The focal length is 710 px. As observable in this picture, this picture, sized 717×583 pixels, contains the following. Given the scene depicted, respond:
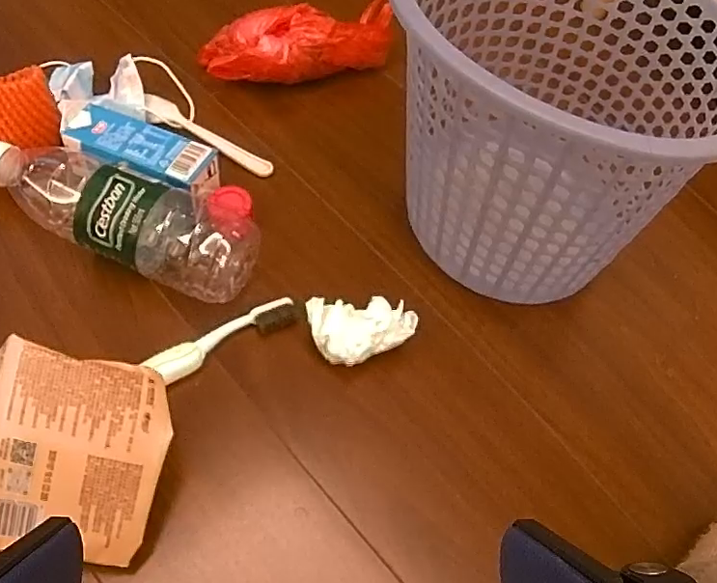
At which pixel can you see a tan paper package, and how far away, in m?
(71,451), 0.358 m

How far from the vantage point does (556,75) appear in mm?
468

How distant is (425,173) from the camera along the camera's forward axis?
1.335ft

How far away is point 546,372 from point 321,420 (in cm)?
15.1

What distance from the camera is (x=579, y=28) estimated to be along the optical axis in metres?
0.439

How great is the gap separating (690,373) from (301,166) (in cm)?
32.3

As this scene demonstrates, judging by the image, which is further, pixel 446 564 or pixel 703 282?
pixel 703 282

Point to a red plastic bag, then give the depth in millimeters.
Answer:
(293, 45), 528 millimeters

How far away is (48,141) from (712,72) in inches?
17.86

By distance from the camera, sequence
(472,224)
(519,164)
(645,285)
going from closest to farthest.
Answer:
(519,164), (472,224), (645,285)

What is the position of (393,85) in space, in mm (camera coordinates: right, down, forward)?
(31, -174, 574)

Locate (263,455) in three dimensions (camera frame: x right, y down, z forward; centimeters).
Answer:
(-5.6, 9.8, 41.1)

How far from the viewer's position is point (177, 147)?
46.0 cm

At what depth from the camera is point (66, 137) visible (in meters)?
0.459

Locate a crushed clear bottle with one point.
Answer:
(134, 219)

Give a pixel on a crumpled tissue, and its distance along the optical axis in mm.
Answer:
[363, 327], 434 mm

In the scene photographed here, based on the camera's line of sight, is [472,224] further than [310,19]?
No

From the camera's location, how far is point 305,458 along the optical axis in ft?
1.353

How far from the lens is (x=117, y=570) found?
361mm

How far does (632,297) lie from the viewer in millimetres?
481

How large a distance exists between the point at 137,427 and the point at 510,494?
8.86 inches

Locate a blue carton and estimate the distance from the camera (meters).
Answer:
(144,147), 0.459 meters

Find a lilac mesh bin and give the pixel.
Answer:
[564,103]
